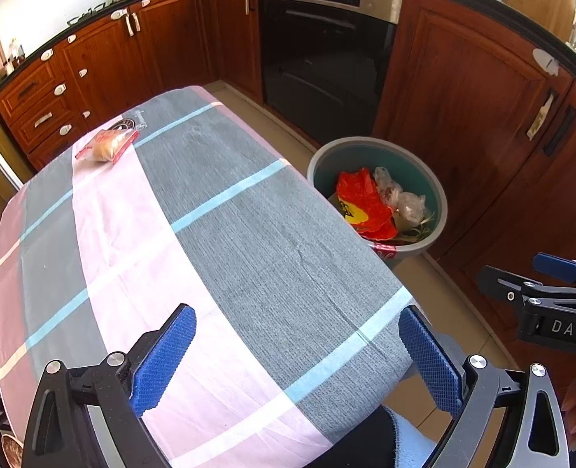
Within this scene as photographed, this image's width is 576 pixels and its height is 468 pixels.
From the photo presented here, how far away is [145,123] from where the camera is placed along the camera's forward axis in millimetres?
387

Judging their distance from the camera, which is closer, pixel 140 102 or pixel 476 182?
pixel 476 182

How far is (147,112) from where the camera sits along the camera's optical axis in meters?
0.408

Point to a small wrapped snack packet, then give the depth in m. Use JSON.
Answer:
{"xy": [108, 146], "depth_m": 0.319}

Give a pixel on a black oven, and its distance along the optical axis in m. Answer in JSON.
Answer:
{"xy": [327, 66], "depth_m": 0.624}

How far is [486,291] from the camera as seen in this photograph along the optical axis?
12.8cm

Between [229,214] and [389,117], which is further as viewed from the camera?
[389,117]

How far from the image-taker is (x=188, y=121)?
375mm

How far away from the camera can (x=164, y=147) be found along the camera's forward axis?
34.1 cm

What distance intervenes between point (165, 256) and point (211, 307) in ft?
0.260

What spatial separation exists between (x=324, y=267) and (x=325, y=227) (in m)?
0.046

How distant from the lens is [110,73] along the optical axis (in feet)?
2.773

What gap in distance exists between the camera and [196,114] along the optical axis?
0.385 meters

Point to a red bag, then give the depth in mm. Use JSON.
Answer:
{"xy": [363, 203], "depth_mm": 428}

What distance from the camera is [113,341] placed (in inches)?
7.69

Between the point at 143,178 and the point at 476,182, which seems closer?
the point at 143,178

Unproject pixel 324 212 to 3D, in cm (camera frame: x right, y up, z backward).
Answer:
(4.0, 2.3, -27.3)

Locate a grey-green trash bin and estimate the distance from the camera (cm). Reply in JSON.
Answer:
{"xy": [439, 205], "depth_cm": 35.9}

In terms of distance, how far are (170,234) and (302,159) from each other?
0.812 m

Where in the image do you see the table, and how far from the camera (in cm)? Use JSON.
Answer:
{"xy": [229, 238], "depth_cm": 25.8}

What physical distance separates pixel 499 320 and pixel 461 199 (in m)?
0.399

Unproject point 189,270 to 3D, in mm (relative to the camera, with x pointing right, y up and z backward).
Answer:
(-99, -36, -239)
